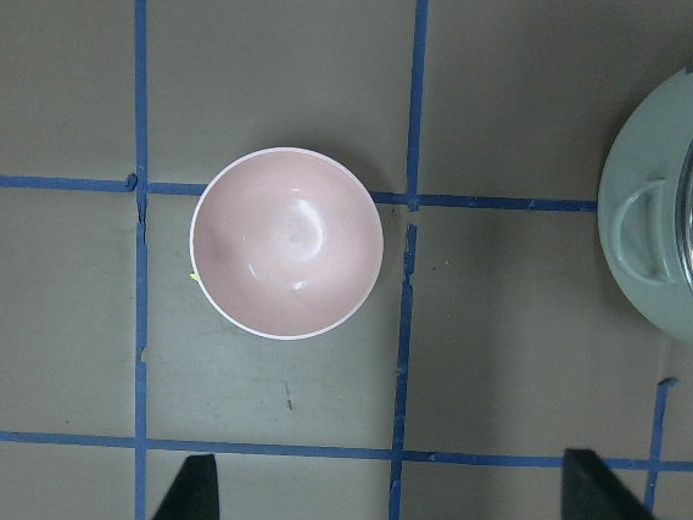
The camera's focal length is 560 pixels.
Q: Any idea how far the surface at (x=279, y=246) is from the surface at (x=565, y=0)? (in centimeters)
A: Around 32.1 cm, point to point.
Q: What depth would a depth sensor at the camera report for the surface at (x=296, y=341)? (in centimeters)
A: Looks like 51.5 cm.
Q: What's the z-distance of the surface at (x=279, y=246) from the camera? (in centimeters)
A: 49.6 cm or so.
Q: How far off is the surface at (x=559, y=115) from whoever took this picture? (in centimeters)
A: Its depth is about 48.8 cm.
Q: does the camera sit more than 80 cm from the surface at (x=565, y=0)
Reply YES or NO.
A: NO.
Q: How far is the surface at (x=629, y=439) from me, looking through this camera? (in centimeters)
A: I'd say 52.5 cm.
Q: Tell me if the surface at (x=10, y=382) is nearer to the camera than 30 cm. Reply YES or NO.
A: NO.
